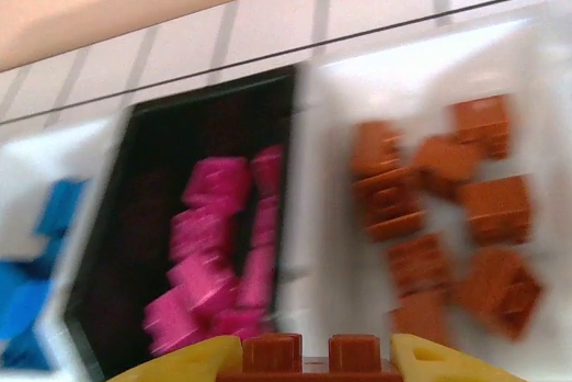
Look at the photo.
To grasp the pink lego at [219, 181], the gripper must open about 41 millimetres.
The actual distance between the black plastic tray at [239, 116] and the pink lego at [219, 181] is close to 51 millimetres.
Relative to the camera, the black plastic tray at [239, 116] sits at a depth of 261 millimetres.
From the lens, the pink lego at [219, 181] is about 291 millimetres away.
